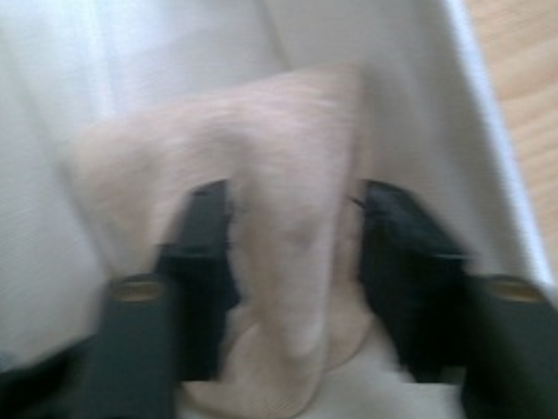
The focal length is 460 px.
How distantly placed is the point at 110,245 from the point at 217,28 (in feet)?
0.30

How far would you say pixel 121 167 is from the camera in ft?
0.48

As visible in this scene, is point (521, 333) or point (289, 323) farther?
point (289, 323)

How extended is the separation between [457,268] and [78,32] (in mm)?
150

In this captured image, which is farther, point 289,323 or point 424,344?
point 289,323

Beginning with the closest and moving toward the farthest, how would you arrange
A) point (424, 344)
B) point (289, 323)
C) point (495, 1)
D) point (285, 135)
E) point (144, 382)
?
point (144, 382), point (424, 344), point (285, 135), point (289, 323), point (495, 1)

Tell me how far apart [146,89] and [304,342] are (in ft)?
0.36

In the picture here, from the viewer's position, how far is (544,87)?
0.22 meters

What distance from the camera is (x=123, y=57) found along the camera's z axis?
165 millimetres

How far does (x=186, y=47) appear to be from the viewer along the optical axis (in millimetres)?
171

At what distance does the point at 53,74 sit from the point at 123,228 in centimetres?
6.0

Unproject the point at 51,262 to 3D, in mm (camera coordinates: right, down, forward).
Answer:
(-82, 19, 160)

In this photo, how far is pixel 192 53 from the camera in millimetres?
172

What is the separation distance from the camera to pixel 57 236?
16.1 centimetres

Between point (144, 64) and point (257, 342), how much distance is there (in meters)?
0.11

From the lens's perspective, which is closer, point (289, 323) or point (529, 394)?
point (529, 394)

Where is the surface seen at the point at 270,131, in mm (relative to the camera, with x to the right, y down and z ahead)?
(-3, -23, 137)

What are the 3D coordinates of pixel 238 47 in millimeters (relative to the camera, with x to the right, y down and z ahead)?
(-16, -63, 177)

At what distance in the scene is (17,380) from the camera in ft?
0.21

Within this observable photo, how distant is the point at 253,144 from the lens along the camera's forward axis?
13.7 cm

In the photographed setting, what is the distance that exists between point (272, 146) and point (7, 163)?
0.10m

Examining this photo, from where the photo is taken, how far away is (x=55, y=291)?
0.16m

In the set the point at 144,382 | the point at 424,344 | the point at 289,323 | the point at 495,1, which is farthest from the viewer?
the point at 495,1
